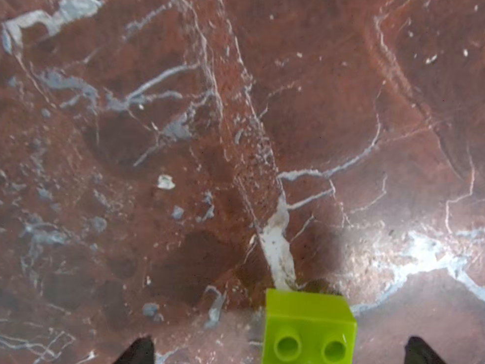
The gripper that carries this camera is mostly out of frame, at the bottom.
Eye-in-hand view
Where is the green brick at (x=311, y=322) left-right relative to the gripper fingers, and how far in millimetres?
=> 12 mm right
How far does the hand need to go straight ahead to be even with the green brick at (x=311, y=322) in millimetres?
=> around 18 mm
